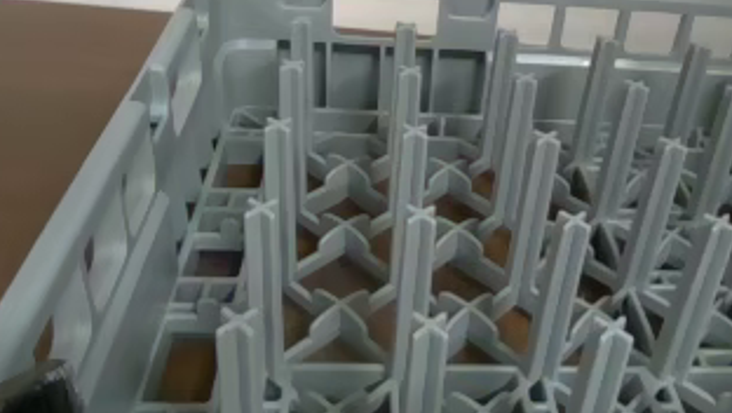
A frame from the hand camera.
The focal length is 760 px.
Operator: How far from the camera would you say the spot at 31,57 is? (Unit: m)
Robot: 0.549 meters
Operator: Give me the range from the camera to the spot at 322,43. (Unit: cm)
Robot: 44.4 centimeters
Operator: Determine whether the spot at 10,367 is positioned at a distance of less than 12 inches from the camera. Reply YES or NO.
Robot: YES
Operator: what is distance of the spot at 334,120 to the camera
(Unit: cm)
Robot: 45.6 centimeters
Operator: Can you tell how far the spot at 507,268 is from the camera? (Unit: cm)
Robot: 34.4 centimeters
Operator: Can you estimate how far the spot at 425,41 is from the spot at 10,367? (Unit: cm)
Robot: 31.0 centimeters
